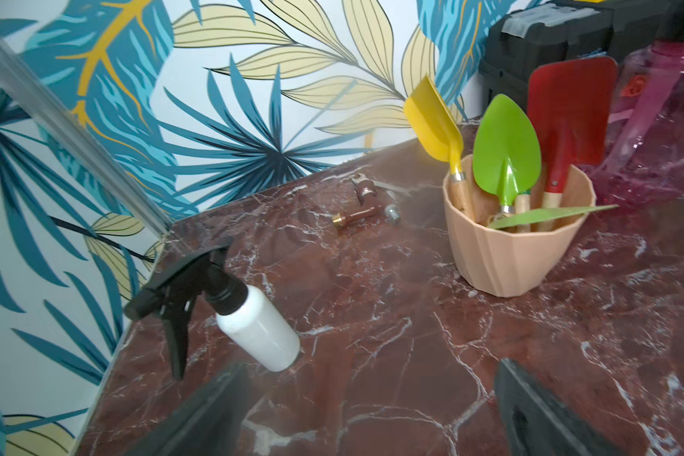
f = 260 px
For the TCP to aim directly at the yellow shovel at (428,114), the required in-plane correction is 2.6 inches right and 2.3 inches up.
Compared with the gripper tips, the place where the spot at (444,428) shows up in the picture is lower.
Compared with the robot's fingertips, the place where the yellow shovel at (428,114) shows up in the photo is higher.
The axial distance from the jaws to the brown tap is 14.1 inches.
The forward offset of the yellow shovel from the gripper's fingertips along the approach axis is 9.9 inches.
